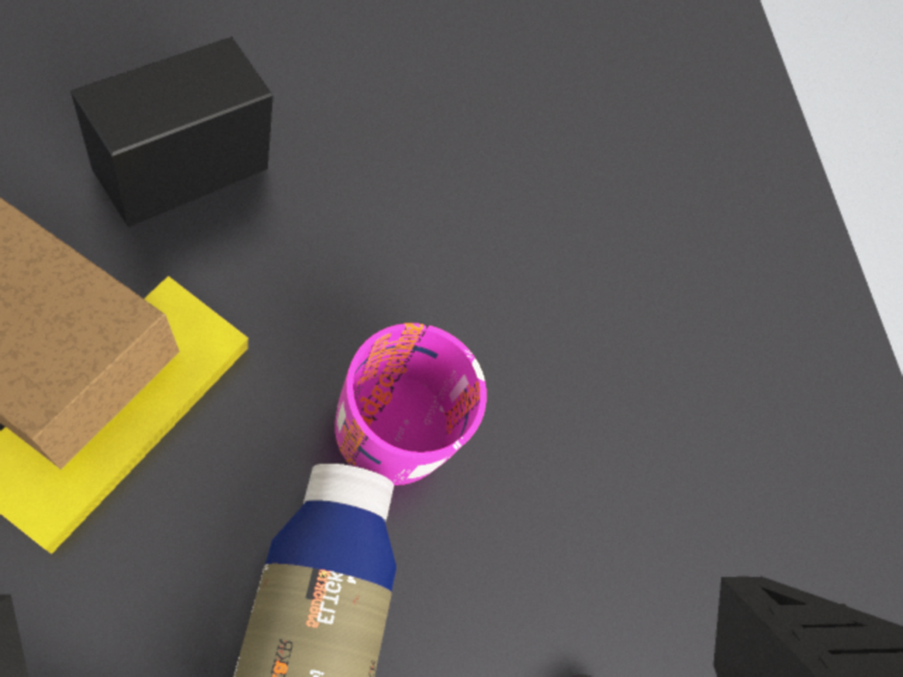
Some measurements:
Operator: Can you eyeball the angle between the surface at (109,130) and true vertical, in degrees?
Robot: 89
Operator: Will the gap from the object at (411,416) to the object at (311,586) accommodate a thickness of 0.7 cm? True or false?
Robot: False
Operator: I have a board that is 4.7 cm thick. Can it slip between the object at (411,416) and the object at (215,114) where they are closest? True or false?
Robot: True
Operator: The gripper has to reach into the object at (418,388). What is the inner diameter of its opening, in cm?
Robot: 4.6
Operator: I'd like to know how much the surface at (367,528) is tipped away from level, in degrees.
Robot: 37
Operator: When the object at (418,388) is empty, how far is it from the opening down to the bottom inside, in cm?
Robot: 4.5
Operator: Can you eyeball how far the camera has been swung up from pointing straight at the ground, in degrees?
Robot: 27
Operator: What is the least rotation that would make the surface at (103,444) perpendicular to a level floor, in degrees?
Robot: 90
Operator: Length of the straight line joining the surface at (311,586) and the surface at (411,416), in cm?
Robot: 9.0
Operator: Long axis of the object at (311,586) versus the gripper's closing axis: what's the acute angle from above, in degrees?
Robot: 78
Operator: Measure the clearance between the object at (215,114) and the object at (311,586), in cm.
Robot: 12.9
